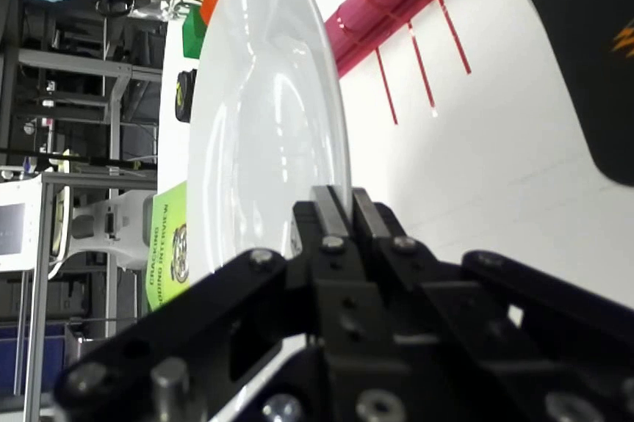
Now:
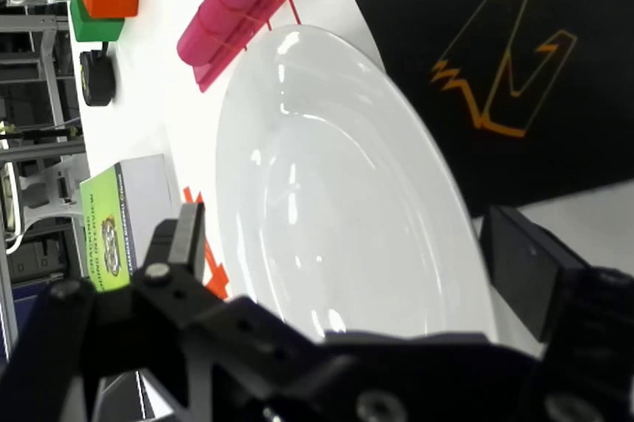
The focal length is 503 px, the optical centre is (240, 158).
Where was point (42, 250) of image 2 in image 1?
[68, 291]
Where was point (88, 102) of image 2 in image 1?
[180, 117]
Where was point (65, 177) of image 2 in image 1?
[114, 213]
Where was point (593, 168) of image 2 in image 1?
out of view
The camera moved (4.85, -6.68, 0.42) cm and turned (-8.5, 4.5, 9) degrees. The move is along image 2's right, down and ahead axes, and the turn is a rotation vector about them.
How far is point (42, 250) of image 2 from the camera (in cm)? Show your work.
In image 1: (68, 291)
Lens distortion: small
With the camera's turn undone = (68, 291) rotated by (8.5, -4.5, -9) degrees = (46, 244)
Parallax in y = 244 - 250 = -6 px, too small to triangulate
Depth ≈ 627.0 cm
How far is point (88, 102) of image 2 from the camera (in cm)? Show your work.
In image 1: (180, 117)
Lens distortion: small
With the camera's turn undone = (180, 117) rotated by (8.5, -4.5, -9) degrees = (126, 53)
Parallax in y = 53 - 102 = -49 px
Pixels from centre = 53 - 158 = -105 px
Depth = (focal length × move down - pixels from centre × move ahead) / parallax = (503 × (-6.68) - (-105) × 0.42) / (-49) = (-3360.04 - (-44.1)) / (-49) = -3315.94 / (-49) = 67.7 cm
